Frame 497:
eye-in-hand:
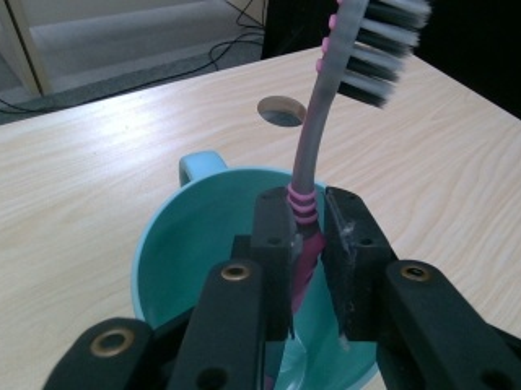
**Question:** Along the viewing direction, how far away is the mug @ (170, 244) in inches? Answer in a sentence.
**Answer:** The range from the camera to the mug @ (170, 244) is 5.3 inches.

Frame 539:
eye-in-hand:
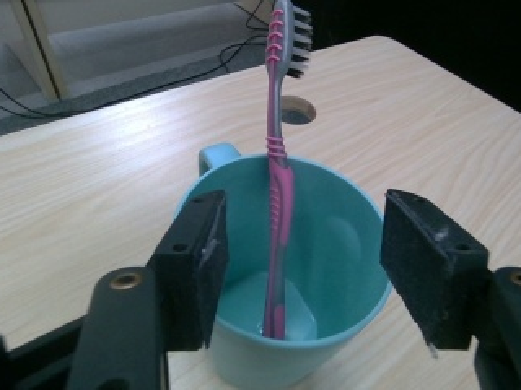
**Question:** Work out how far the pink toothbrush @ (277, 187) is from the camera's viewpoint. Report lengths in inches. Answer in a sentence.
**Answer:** The depth of the pink toothbrush @ (277, 187) is 6.3 inches.

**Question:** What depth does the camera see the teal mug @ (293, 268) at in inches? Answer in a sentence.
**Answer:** The depth at the teal mug @ (293, 268) is 8.4 inches.

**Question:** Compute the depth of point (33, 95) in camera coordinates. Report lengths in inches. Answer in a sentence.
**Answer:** Relative to the camera, point (33, 95) sits at a depth of 53.9 inches.

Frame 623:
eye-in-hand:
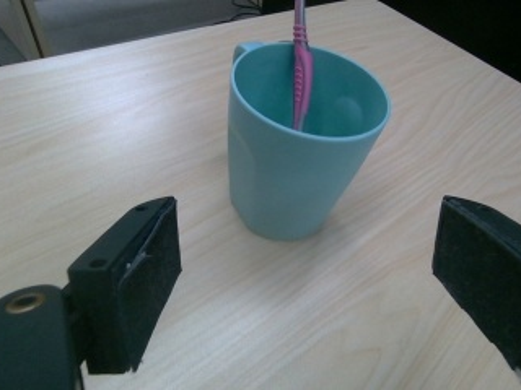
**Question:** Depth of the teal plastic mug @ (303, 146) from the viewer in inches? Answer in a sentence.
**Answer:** From the viewpoint of this photo, the teal plastic mug @ (303, 146) is 6.5 inches away.

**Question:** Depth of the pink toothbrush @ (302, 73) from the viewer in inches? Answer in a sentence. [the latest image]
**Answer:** The distance from the camera to the pink toothbrush @ (302, 73) is 8.3 inches.

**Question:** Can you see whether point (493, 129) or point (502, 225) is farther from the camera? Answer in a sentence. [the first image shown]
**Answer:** Checking point (493, 129) against point (502, 225), the farther from the camera turns out to be point (493, 129).

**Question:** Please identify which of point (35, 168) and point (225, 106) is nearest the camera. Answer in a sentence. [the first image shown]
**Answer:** Out of point (35, 168) and point (225, 106), closest to the camera is point (35, 168).

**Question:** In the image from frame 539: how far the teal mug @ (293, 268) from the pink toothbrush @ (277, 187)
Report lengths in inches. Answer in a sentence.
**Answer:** The real-world distance between the teal mug @ (293, 268) and the pink toothbrush @ (277, 187) is approximately 2.9 inches.

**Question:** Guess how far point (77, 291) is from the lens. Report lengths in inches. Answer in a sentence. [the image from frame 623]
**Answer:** The distance from the camera to point (77, 291) is 2.5 inches.

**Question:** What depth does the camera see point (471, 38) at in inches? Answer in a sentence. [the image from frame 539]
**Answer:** Point (471, 38) has a depth from the camera of 30.4 inches.

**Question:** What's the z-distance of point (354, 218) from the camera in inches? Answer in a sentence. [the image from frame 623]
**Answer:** As far as I can tell, point (354, 218) is 10.4 inches from the camera.

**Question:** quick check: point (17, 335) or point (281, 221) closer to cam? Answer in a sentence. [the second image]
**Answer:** Of the two, point (17, 335) and point (281, 221), the one nearest the camera is point (281, 221).

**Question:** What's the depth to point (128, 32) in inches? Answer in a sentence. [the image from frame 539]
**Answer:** Along the camera's viewing axis, point (128, 32) is 69.0 inches out.

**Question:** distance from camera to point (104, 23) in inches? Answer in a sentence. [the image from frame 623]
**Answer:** The depth at point (104, 23) is 64.7 inches.

